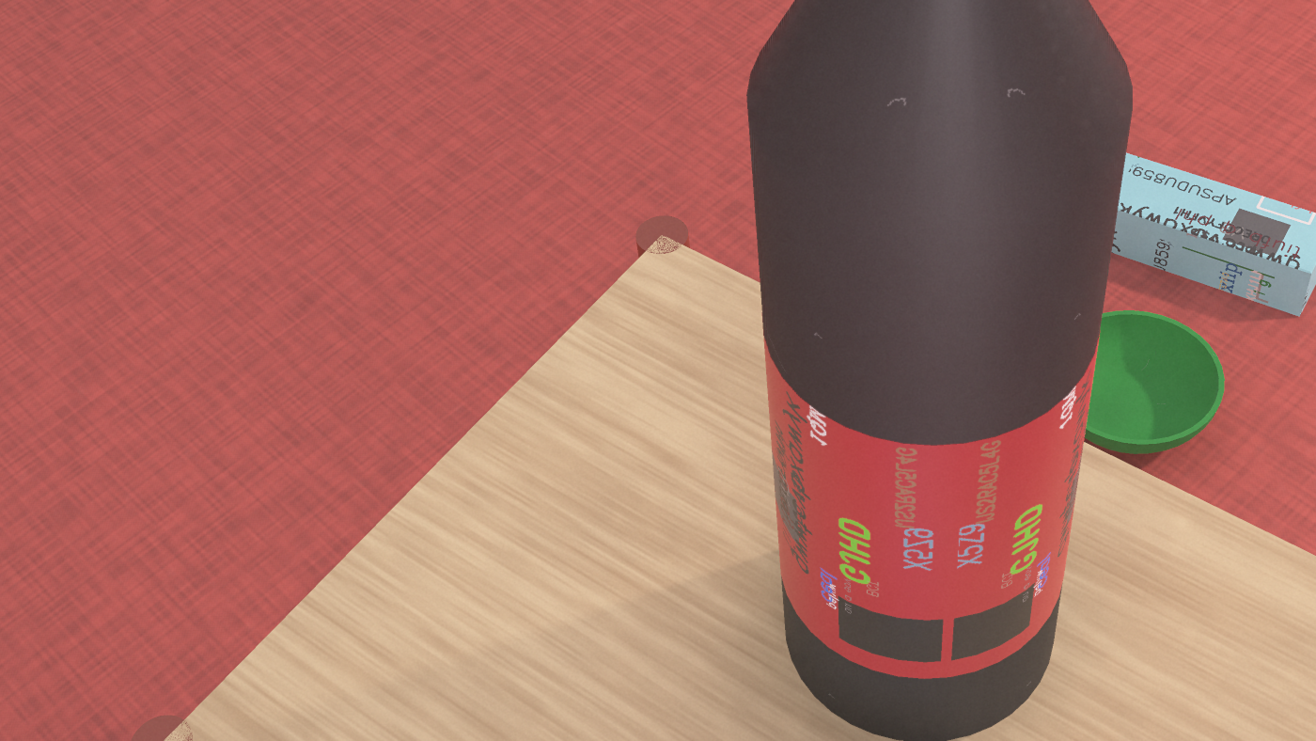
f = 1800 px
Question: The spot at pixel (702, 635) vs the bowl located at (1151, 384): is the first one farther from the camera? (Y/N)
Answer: N

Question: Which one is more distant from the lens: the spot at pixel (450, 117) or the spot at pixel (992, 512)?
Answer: the spot at pixel (450, 117)

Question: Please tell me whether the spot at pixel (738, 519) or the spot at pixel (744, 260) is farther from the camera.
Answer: the spot at pixel (744, 260)

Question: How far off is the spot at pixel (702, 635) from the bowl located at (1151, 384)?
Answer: approximately 0.507 m

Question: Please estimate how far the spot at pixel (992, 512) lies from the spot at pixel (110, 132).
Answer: approximately 0.929 m

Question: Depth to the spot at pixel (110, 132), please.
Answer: approximately 1.250 m

